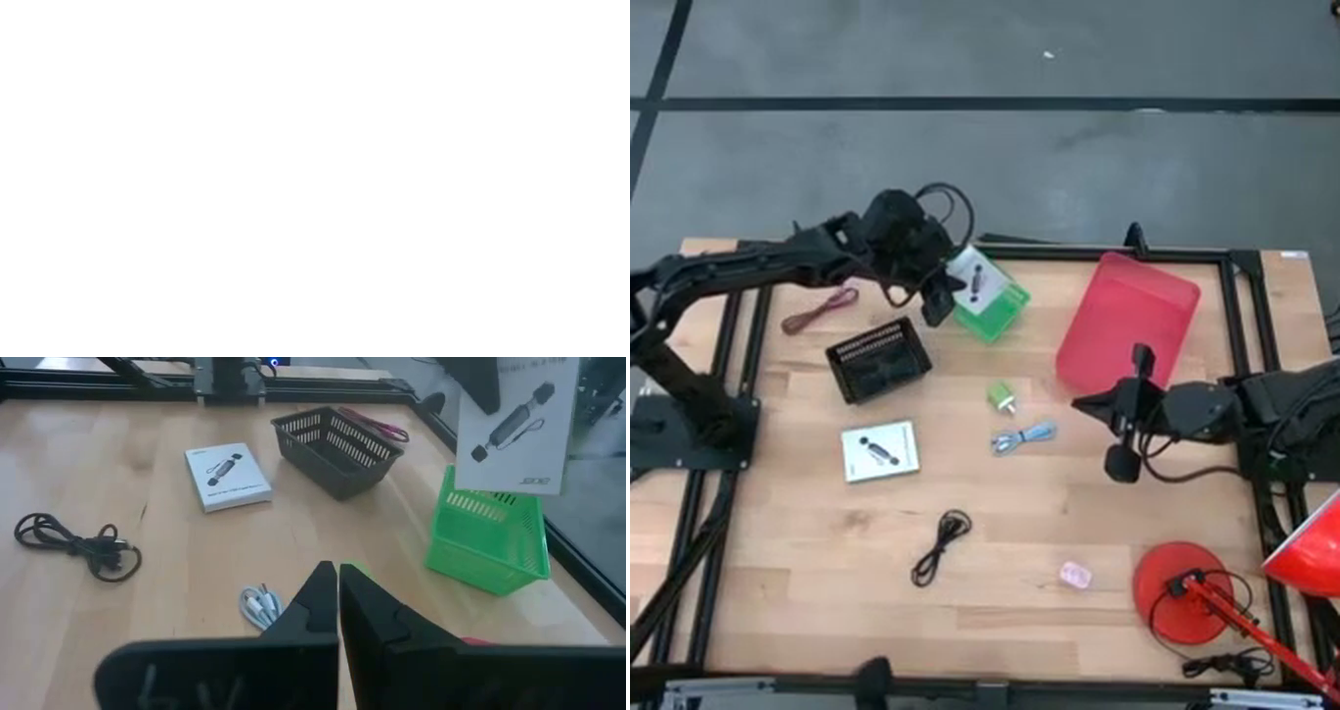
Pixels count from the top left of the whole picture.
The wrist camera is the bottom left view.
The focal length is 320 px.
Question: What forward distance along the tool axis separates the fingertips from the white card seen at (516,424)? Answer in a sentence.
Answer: Counting only the direction the gripper points, the white card seen at (516,424) is ahead of the jaw tips by 20 centimeters.

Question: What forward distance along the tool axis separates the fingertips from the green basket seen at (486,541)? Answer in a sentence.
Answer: Counting only the direction the gripper points, the green basket seen at (486,541) is ahead of the jaw tips by 28 centimeters.

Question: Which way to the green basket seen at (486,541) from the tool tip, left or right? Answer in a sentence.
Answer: Relative to the gripper, the green basket seen at (486,541) is on the right.

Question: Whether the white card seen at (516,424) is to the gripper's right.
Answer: yes

